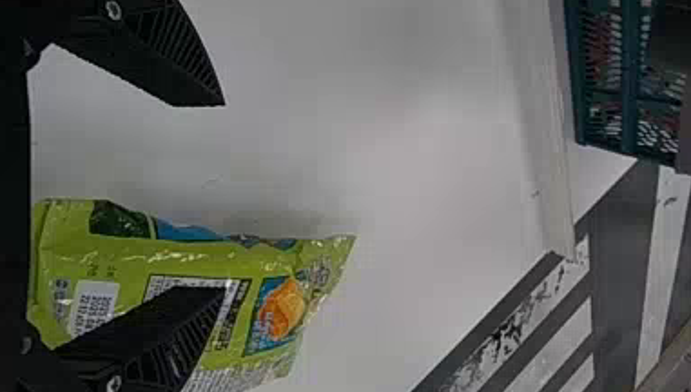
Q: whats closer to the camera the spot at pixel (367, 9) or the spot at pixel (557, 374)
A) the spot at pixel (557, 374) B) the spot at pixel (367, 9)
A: B
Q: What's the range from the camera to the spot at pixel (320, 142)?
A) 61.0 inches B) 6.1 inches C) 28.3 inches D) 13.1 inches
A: D
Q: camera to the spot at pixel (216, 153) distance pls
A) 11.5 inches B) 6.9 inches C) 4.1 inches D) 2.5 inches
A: A
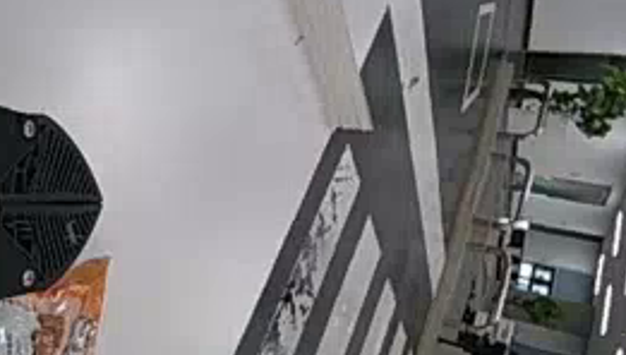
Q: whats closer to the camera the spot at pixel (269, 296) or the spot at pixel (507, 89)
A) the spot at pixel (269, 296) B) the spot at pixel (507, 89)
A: A
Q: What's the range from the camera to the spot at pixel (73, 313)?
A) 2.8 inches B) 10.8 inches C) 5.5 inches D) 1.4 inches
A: B
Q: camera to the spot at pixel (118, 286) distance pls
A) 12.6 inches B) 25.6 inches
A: A
